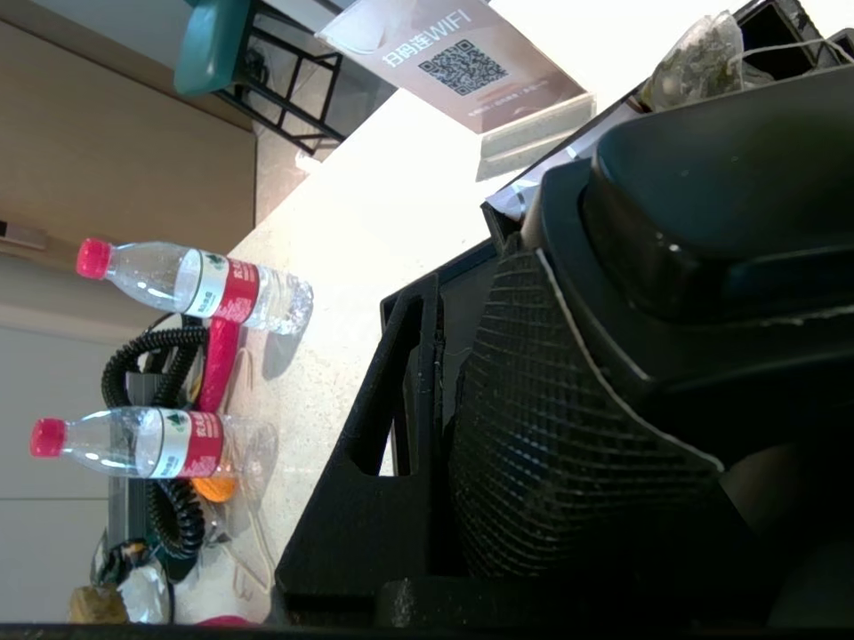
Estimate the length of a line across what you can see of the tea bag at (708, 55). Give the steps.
Real size ≈ 3.7 cm
Opposite edges: (653, 72), (743, 46)
Apparent size = √((743 - 653)² + (72 - 46)²) = 94 px
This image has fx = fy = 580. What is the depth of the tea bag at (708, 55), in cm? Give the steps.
Depth = focal length × real size / apparent size = 580 × 3.7 / 94 = 22.8 cm
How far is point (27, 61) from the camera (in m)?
2.13
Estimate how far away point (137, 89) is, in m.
2.46
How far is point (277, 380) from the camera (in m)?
0.63
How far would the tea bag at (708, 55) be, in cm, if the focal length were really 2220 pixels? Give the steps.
Depth = focal length × real size / apparent size = 2220 × 3.7 / 94 = 87.4 cm
